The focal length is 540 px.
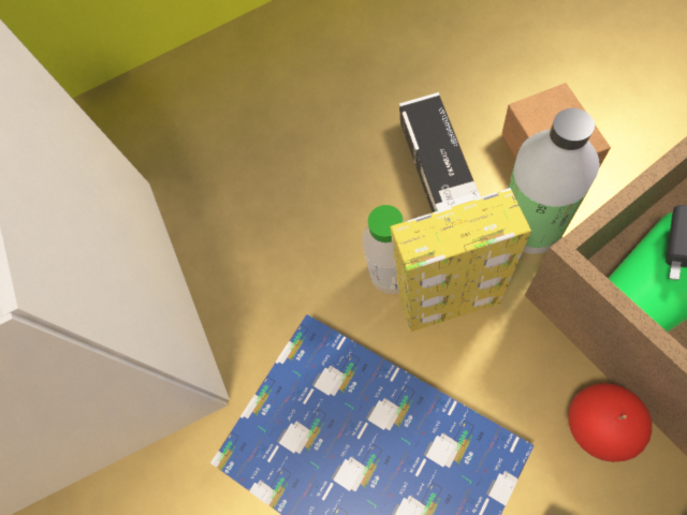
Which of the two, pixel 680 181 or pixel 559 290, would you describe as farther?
pixel 680 181

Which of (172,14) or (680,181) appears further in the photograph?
(172,14)

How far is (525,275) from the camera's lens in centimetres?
55.3

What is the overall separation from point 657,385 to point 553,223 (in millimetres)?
159

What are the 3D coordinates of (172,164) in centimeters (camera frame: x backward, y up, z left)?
(-66.6, 11.4, 21.1)

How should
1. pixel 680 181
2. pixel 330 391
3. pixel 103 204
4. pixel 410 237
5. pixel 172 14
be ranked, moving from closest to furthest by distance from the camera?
pixel 410 237 → pixel 103 204 → pixel 330 391 → pixel 680 181 → pixel 172 14

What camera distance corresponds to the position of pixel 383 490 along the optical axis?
47.1 centimetres

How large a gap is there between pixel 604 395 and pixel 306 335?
0.270m

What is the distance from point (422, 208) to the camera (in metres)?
0.598

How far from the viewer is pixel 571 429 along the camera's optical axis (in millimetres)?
464

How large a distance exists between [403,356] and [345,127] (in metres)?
0.287

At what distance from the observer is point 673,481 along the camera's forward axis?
1.529 feet

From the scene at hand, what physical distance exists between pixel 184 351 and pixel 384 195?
0.276 m

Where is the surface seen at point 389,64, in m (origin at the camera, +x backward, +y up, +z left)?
(-0.681, 0.243, -0.057)

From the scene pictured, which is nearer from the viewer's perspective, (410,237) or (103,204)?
(410,237)

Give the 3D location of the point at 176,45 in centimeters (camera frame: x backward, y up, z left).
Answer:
(-74.0, 29.0, 22.8)

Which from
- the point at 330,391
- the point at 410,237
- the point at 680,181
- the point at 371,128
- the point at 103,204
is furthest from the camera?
the point at 371,128

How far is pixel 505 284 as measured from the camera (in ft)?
1.611

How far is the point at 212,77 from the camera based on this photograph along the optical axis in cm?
71.2

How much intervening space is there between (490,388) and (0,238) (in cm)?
41.8

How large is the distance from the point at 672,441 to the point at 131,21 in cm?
75.0

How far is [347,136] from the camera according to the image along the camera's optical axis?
648 mm

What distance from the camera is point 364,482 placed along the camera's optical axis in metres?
0.476
